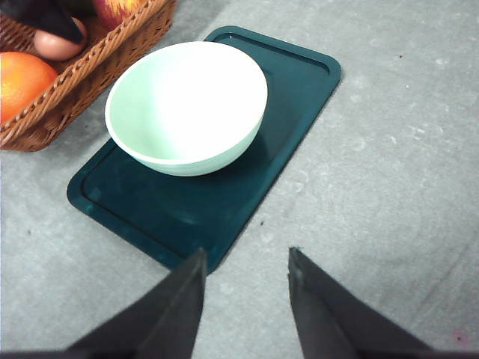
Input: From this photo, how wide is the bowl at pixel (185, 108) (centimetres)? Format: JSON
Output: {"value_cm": 12.7}
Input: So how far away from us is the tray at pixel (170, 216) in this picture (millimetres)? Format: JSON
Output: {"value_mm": 291}
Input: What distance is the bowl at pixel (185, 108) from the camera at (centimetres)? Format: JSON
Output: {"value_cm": 33.0}
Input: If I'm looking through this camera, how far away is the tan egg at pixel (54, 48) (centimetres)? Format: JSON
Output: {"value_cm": 37.0}
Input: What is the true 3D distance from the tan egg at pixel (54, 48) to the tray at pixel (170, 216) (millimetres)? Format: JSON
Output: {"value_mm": 239}
